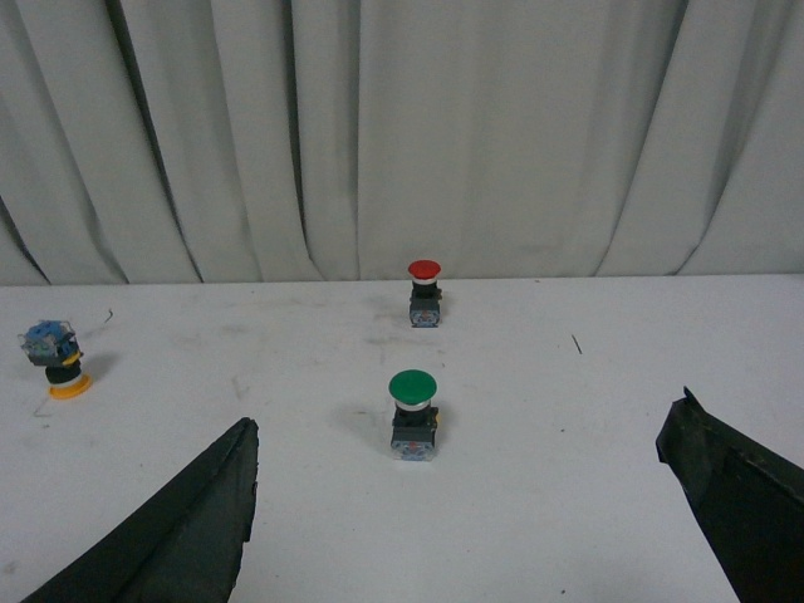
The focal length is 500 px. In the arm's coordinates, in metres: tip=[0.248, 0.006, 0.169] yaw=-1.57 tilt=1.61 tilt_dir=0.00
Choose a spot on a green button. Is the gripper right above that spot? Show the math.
Green button: pixel (413, 416)
Spot straight below the gripper: below the image
Offset right in the image ≈ -0.004 m
Offset up in the image ≈ 0.246 m
Image right, in the arm's axes = (cos(yaw), sin(yaw)) = (cos(-1.57), sin(-1.57)) = (0.001, -1.000)
Image up, in the arm's axes = (-sin(yaw), cos(yaw)) = (1.000, 0.001)
Move = offset right * image right + offset up * image up = -0.004 * (0.001, -1.000) + 0.246 * (1.000, 0.001) = (0.246, 0.004) m
Goal = tip + move = (0.248, 0.006) + (0.246, 0.004) = (0.494, 0.010) m
Length of the move = sqrt(0.246^2 + 0.004^2) = 0.246 m
Lined up (within 0.02 m)? 0.246 >= 0.02, so no
